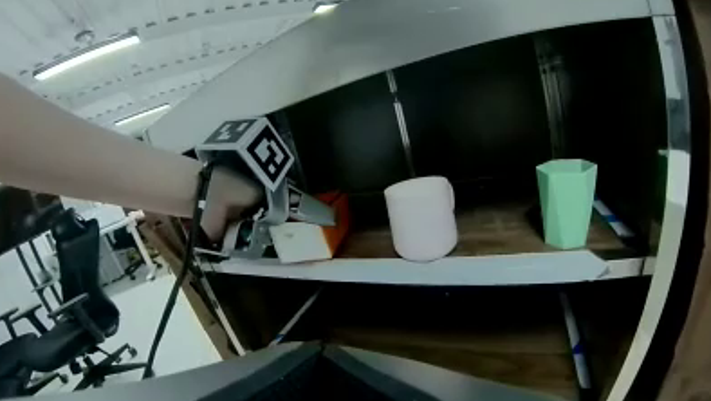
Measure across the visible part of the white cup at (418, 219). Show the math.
Actual size: about 7.9 cm
Endpoints: (391, 222), (454, 216)
Size in the image = sqrt((454 - 391)^2 + (222 - 216)^2) = 63 px
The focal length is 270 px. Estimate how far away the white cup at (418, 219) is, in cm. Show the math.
Depth = focal length * actual size / size in the image = 270 * 7.9 / 63 = 33.9 cm
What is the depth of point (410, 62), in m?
0.220
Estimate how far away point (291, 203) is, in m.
0.323
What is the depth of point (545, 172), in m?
0.254
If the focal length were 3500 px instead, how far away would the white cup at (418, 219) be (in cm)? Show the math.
Depth = focal length * actual size / size in the image = 3500 * 7.9 / 63 = 438.9 cm
